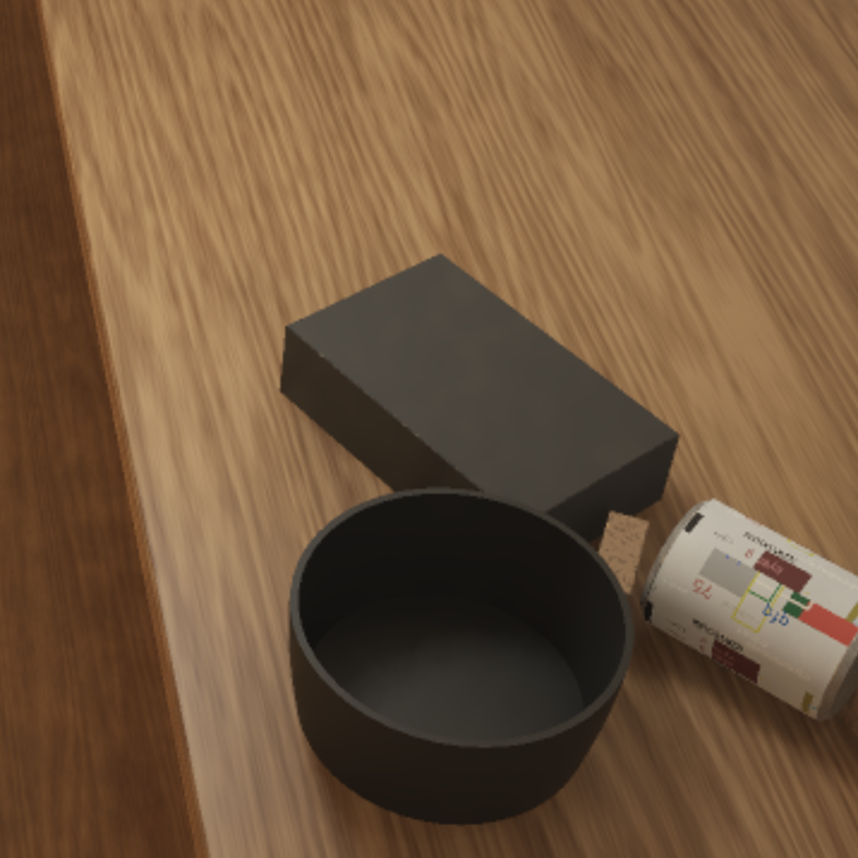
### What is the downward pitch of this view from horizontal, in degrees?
42 deg

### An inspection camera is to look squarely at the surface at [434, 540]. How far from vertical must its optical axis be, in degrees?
84 deg

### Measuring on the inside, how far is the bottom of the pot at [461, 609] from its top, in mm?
69 mm

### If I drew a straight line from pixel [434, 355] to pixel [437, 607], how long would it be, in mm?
157 mm

